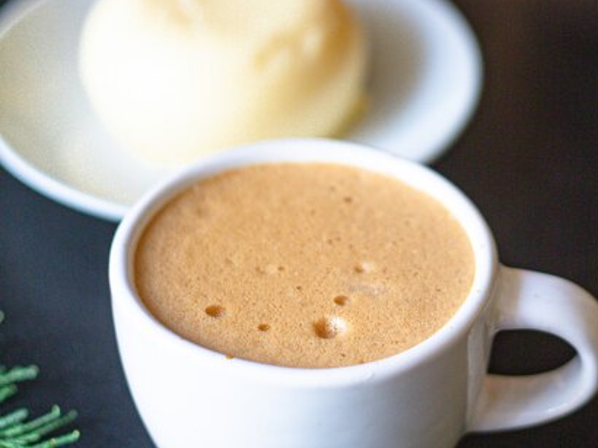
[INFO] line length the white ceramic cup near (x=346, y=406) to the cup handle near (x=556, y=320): 55 millimeters.
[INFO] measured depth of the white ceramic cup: 427 millimeters.
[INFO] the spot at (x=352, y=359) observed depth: 433 millimeters.
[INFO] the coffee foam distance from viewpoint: 454 millimeters.
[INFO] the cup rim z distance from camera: 478 millimeters.
